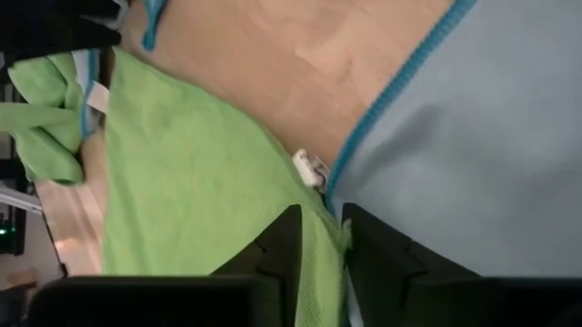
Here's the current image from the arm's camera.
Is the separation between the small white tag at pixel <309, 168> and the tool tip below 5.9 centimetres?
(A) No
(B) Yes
(B) Yes

